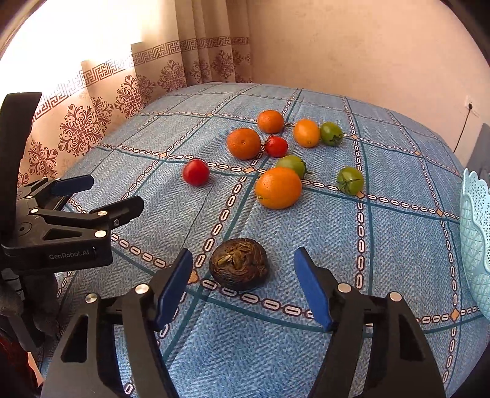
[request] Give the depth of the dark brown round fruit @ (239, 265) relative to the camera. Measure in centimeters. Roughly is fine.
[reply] 12
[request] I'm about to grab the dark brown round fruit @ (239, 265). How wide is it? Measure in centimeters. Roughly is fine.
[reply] 4
